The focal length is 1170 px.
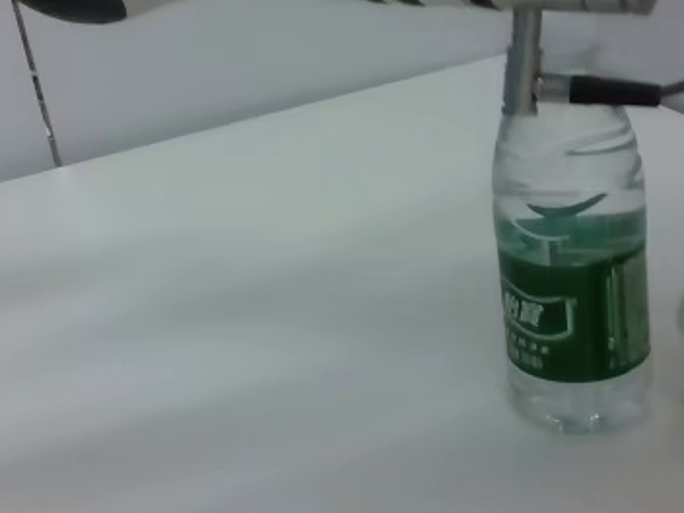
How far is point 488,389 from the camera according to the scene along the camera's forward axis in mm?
534

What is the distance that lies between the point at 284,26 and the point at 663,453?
534 millimetres

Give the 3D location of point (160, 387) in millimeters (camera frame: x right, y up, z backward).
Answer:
(-88, -64, -574)

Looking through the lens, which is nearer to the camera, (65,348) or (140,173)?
(65,348)

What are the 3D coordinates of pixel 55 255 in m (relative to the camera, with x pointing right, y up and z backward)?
(-0.179, 0.001, -0.735)

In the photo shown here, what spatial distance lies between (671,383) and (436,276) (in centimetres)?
15.8

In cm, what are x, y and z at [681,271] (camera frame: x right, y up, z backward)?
(17.5, -0.7, -61.1)

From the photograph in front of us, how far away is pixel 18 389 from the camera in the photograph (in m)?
0.590

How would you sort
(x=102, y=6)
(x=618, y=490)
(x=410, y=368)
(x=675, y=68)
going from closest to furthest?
(x=102, y=6) → (x=618, y=490) → (x=410, y=368) → (x=675, y=68)

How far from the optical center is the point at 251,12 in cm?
89.7

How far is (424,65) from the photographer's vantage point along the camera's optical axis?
969mm

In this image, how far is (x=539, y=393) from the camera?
0.489m

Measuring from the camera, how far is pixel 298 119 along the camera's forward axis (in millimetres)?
910

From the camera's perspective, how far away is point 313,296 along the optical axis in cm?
63.8

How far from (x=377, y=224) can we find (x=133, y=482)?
0.263 metres

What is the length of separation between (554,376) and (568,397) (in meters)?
0.012

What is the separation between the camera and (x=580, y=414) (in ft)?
1.595

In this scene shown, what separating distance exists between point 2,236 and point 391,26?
35.8cm

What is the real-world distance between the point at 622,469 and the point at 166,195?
424 millimetres

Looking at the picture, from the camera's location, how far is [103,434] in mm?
543

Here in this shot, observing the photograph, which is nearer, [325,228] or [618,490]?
[618,490]

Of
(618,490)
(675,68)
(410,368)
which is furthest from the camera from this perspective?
(675,68)

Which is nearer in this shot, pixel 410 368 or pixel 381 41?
pixel 410 368
